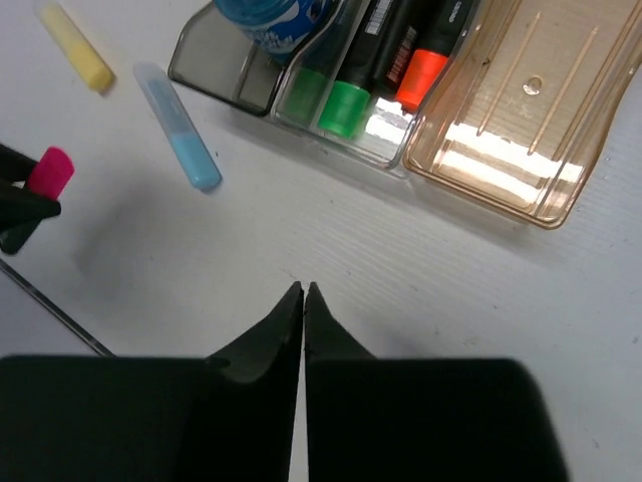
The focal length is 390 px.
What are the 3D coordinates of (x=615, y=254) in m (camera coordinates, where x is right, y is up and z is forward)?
(0.168, -0.004, 0.222)

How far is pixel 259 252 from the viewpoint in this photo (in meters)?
0.30

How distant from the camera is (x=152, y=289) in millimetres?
339

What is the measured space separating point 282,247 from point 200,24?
15.7 centimetres

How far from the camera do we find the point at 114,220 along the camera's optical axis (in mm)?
352

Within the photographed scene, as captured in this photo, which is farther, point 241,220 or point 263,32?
point 241,220

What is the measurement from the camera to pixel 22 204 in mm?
256

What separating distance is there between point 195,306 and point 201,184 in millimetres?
101

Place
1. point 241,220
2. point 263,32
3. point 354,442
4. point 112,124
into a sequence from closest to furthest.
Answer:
point 354,442, point 263,32, point 241,220, point 112,124

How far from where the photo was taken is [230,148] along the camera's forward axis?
1.010 ft

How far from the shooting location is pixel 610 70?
0.22 meters

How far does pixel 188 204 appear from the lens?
324 mm

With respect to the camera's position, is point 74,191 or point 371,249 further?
point 74,191

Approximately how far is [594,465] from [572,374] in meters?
0.05

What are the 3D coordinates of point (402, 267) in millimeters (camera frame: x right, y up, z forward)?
(55, -14, 264)

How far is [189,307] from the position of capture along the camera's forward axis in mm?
327

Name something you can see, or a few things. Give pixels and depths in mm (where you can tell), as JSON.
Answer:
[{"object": "orange-capped highlighter", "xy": [420, 74], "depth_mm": 238}, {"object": "green-capped highlighter", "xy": [344, 106], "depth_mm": 256}, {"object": "small blue round roll", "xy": [269, 14]}]
